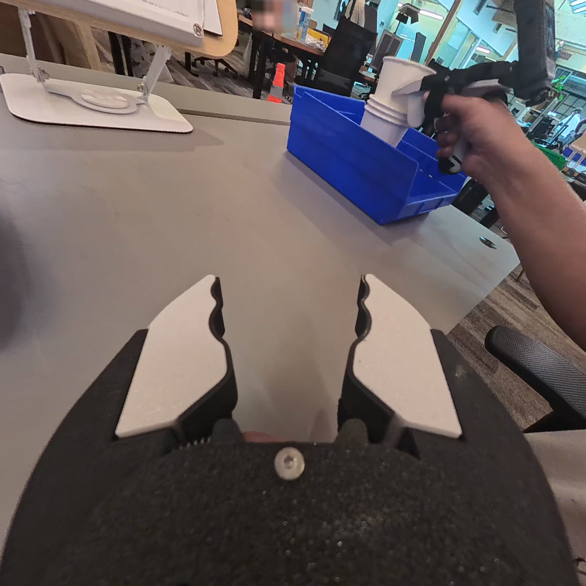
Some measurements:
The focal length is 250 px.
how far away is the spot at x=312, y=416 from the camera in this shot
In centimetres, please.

It's 17.2 centimetres away.

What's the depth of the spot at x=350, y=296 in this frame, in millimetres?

The camera is 265 millimetres from the spot at x=350, y=296.

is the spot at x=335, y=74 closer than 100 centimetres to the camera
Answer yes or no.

no

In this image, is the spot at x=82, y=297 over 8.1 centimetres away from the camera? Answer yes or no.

yes

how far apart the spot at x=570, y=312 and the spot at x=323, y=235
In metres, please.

roughly 0.305 metres

